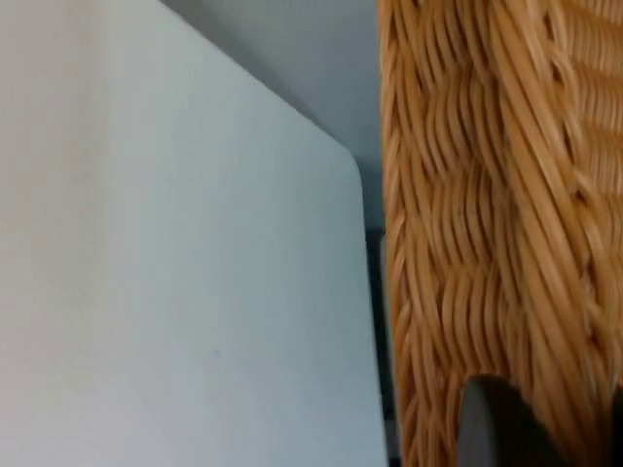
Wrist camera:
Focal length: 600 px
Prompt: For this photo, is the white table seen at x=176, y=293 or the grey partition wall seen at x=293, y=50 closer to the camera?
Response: white table

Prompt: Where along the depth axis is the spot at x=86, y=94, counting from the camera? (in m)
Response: 0.379

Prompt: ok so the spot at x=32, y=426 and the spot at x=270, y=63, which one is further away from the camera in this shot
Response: spot at x=270, y=63

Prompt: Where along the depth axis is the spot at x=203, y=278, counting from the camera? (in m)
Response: 0.450

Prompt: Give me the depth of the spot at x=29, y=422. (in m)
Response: 0.308

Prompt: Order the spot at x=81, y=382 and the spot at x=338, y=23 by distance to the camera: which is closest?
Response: spot at x=81, y=382

